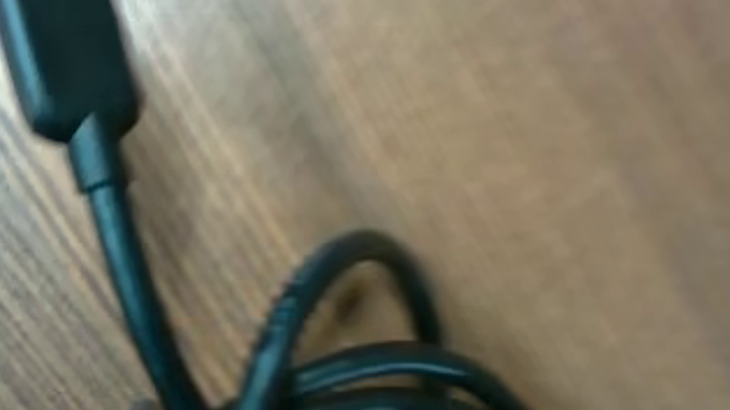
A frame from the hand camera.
depth reading for the spot at (714, 112)	6.5 inches
depth reading for the spot at (714, 40)	6.5 inches
depth reading for the spot at (318, 318)	5.7 inches
depth reading for the spot at (309, 82)	5.7 inches
depth reading for the spot at (144, 401)	5.3 inches
depth reading for the spot at (93, 323)	5.3 inches
lens-to-spot at (174, 38) distance	5.5 inches
